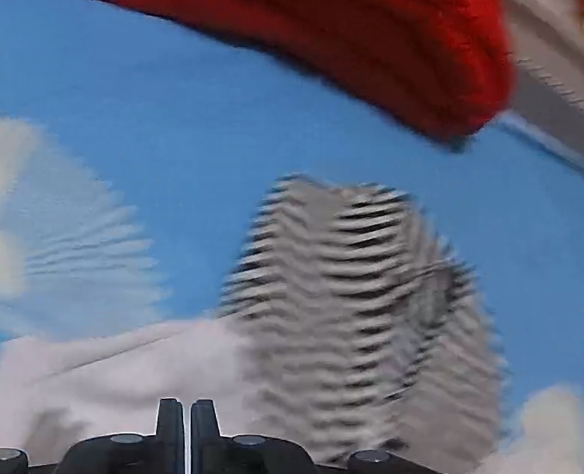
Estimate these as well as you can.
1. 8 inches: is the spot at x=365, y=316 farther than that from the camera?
Yes.
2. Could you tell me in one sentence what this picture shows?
A dark gripper points toward striped, white and red pieces of cloth lying on a blue surface with pale cloud-like patches.
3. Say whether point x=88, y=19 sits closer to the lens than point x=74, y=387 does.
No.
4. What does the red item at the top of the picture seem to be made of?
Soft fabric
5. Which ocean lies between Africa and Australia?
The Indian Ocean lies between Africa and Australia.
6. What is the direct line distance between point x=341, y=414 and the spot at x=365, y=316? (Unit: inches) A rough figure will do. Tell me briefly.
3 inches
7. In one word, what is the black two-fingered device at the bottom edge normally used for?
Gripping
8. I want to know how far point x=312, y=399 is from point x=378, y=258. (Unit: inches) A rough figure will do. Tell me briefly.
Just about 6 inches.
